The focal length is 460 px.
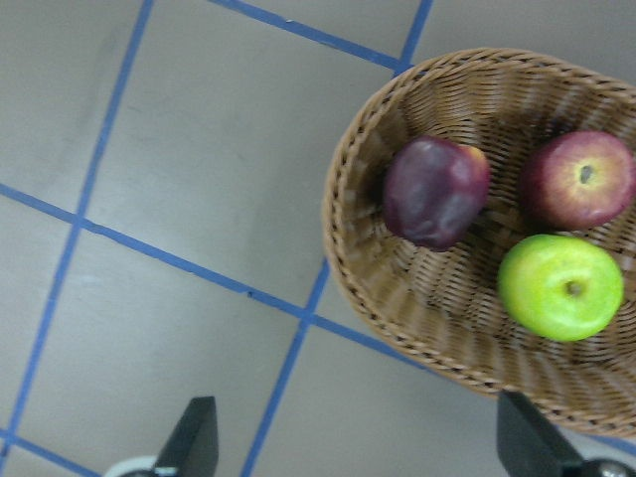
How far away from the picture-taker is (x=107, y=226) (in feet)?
1.452

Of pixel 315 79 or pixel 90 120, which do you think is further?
pixel 90 120

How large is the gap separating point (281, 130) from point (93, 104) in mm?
181

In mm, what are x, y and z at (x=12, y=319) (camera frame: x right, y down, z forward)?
(-309, 81, 462)

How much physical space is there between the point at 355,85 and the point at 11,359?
0.433m

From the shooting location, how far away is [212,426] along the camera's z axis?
0.141 m

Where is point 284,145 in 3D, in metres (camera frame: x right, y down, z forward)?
(-0.032, -0.084, 0.418)

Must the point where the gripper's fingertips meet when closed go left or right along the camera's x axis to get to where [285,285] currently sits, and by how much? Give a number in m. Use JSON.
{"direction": "left", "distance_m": 0.044}

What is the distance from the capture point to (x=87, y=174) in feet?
1.446

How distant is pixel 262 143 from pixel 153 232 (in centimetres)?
13.4

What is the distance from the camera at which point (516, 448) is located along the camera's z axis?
132 millimetres

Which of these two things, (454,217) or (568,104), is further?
(568,104)

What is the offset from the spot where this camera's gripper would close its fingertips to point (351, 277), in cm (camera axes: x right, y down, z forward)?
(1.2, -2.8, 18.6)

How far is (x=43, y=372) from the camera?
46.3 centimetres

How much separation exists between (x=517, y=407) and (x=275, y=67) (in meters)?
0.359

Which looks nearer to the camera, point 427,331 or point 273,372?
point 427,331

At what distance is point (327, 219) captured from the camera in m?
0.348

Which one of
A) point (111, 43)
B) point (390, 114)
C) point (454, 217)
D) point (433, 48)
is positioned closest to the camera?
point (454, 217)

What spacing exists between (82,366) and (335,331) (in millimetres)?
255

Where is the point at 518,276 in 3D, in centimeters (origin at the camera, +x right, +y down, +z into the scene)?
(13.9, 2.7, 32.5)

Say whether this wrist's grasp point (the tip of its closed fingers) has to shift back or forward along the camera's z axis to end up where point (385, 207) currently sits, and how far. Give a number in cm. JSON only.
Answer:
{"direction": "forward", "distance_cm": 18.8}

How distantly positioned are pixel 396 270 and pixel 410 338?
0.240 feet

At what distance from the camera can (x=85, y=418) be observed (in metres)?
0.462

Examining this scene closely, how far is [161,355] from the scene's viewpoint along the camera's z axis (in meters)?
0.447

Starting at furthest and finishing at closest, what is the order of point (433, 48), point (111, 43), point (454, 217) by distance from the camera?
point (111, 43) > point (433, 48) > point (454, 217)

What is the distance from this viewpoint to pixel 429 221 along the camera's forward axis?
32.9cm

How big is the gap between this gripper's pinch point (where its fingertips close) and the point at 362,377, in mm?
278
